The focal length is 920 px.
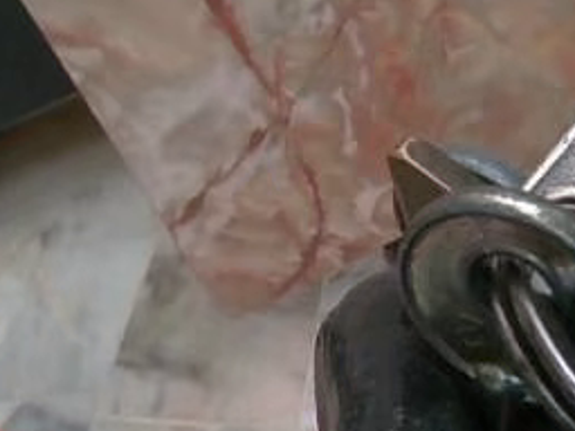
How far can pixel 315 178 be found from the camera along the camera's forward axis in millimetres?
915

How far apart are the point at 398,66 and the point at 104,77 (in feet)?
0.880

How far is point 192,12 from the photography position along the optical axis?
2.615ft

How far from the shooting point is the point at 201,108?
2.768 ft

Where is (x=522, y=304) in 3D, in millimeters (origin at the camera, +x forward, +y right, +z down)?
(68, 18, 7)

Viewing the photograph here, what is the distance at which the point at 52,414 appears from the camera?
1304 millimetres

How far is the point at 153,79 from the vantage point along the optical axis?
81.9cm

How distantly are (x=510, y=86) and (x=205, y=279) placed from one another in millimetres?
368

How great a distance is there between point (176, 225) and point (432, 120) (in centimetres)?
27.4

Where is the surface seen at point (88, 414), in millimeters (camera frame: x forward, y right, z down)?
(1283, -271, 275)

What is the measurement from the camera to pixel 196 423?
1.201m

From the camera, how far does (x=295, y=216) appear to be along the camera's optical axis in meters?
0.931

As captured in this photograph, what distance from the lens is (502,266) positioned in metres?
0.069

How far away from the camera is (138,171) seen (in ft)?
2.831

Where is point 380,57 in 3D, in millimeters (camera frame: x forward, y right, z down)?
(865, 89, -148)
